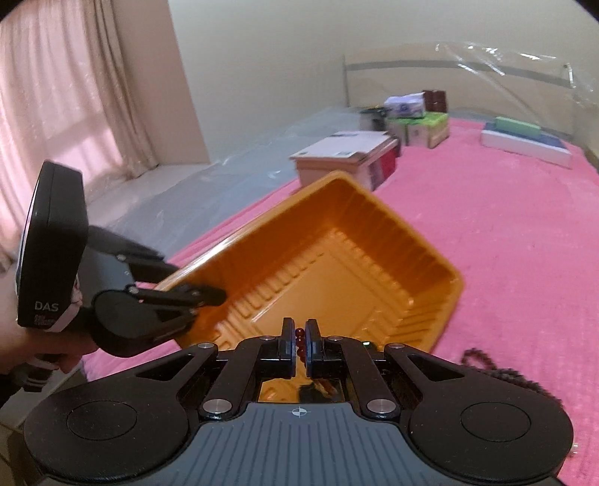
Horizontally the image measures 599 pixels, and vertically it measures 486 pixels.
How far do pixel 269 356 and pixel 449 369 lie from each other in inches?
2.31

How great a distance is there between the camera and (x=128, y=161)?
1.460 metres

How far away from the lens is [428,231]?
434 mm

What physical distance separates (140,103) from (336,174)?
5.172 feet

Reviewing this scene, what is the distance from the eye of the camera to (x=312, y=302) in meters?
0.302

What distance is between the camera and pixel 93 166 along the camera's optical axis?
1.350 metres

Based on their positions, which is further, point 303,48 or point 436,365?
point 303,48

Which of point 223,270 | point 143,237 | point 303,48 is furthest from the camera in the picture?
point 303,48

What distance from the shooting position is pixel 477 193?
0.506m

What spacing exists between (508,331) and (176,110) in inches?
55.74

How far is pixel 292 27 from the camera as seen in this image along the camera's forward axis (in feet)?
3.947

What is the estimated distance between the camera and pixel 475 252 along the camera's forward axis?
0.368 metres

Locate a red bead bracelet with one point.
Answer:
(300, 335)

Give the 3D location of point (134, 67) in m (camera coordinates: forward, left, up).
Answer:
(1.088, 0.922, 1.081)

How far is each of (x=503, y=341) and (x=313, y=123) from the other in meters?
1.354

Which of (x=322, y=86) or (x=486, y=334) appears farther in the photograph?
(x=322, y=86)

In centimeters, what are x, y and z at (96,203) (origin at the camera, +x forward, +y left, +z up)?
(129.2, 117.8, 32.4)

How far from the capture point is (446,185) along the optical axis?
55.7cm
